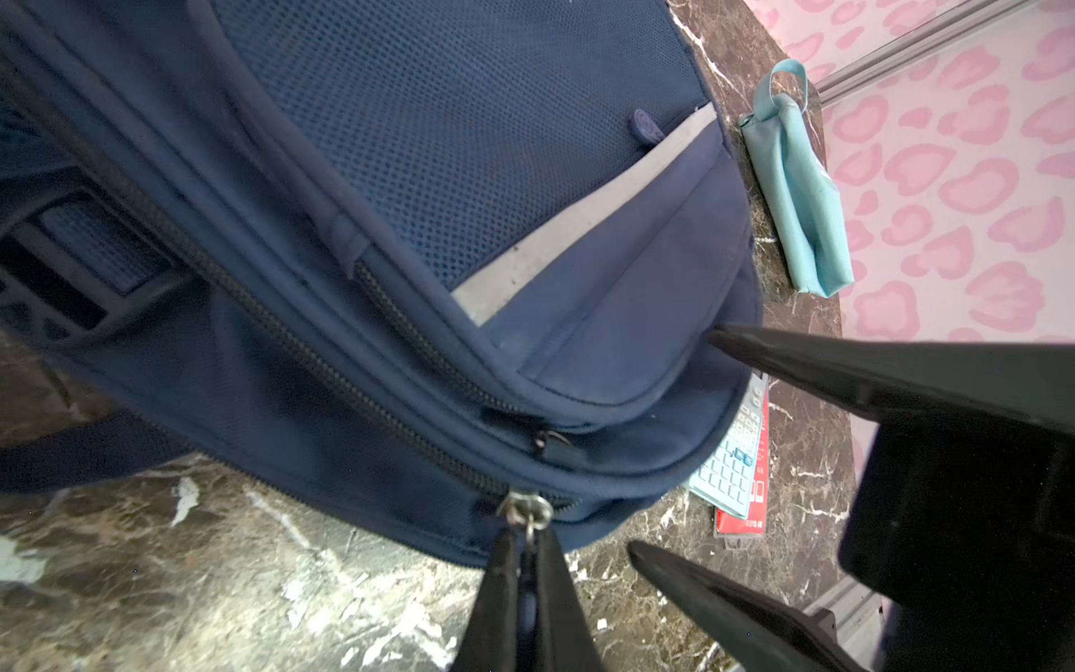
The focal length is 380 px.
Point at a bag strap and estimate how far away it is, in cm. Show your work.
Pixel: (106, 449)
Opposite edges: (82, 426), (100, 480)
Size in the image = √((100 − 82)² + (480 − 426)²) = 57 px
Physical size ≈ 1.9 cm
Distance from the camera = focal length × physical size / size in the image = 380 × 1.9 / 57 = 12.7 cm
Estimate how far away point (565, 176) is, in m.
0.121
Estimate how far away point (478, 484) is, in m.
0.092
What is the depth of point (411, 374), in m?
0.081
